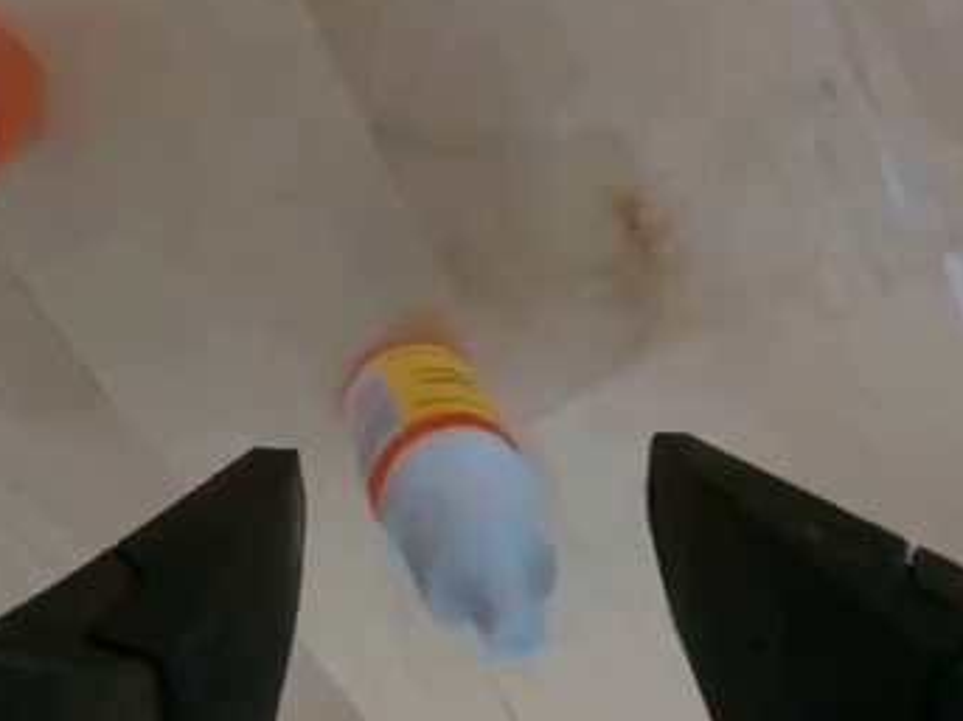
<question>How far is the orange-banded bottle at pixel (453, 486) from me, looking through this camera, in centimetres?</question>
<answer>9.6</answer>
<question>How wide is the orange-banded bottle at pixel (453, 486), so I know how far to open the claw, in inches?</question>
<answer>0.7</answer>
